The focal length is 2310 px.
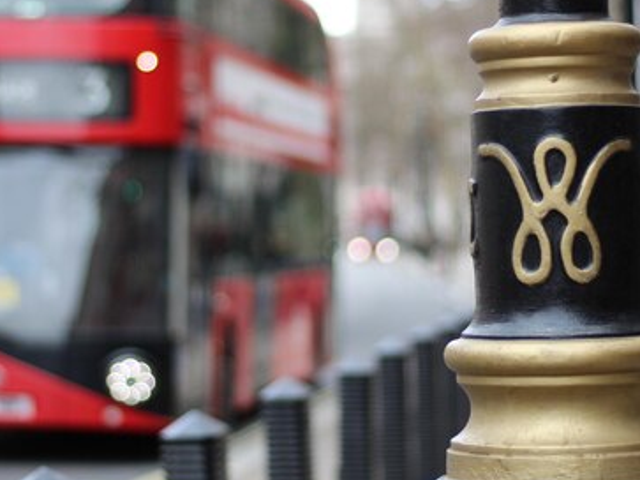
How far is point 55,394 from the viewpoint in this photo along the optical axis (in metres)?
15.9

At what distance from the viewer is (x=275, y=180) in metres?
21.0

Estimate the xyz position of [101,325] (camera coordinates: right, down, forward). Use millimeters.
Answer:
(-1512, 592, 15916)

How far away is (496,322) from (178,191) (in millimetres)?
11927

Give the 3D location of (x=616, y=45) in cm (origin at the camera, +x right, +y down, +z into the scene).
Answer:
(54, -36, 424)

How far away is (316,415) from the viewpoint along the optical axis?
2078 cm

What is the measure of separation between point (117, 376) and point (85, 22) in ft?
8.06

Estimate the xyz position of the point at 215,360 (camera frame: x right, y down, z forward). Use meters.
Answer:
(-0.80, 0.93, 17.71)

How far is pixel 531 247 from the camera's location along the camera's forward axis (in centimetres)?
417

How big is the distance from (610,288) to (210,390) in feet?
44.5

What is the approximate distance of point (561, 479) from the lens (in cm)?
404

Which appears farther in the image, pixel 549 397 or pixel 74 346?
pixel 74 346

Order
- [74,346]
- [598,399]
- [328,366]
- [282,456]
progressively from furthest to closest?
[328,366] > [74,346] > [282,456] > [598,399]

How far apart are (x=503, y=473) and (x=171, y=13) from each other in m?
12.1

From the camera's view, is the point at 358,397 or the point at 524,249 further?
the point at 358,397

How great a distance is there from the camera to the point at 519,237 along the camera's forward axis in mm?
4169

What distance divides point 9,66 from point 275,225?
5.38m

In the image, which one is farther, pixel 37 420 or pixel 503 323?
pixel 37 420

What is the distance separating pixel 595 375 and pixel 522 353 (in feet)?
0.43

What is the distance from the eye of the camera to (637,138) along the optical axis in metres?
4.25

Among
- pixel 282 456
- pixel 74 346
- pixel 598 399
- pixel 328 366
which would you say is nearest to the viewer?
pixel 598 399

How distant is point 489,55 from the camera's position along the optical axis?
4.28 m

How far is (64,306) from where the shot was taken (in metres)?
15.9
